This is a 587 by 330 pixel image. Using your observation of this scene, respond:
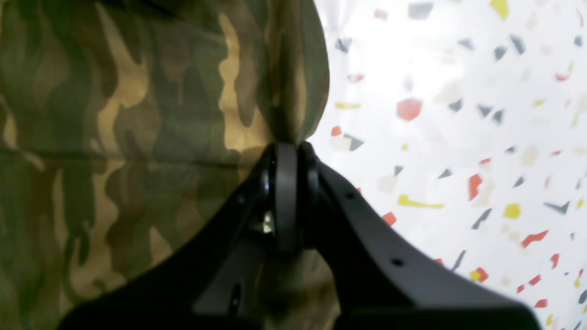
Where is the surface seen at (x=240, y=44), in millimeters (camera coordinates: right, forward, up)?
(-22, 103, 49)

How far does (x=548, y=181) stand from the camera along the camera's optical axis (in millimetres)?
152

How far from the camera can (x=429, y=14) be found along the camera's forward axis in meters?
0.122

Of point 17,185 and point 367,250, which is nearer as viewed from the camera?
point 367,250

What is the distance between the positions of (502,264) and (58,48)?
0.259 m

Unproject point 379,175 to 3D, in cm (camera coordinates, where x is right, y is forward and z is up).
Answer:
(4.6, 13.6, -0.5)

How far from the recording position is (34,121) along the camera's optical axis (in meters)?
0.097

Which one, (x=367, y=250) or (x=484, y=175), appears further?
(x=484, y=175)

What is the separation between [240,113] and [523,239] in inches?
7.50

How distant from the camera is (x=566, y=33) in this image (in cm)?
13.3

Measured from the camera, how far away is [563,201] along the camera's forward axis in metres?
0.156

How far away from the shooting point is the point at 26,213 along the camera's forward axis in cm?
10.4

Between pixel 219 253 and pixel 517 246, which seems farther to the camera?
pixel 517 246

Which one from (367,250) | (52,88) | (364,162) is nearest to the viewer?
(367,250)

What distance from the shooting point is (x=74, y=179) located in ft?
0.341

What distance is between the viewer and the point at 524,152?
0.476ft

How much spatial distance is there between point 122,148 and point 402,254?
0.357 ft

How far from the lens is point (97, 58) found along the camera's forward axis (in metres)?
0.096

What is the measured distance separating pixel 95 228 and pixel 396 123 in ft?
0.495

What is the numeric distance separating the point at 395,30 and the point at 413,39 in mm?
11

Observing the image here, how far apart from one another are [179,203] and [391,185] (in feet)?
0.353

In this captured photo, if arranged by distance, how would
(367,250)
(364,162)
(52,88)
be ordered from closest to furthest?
(367,250) → (52,88) → (364,162)

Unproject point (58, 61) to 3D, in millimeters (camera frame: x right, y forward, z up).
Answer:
(-90, 95, 40)
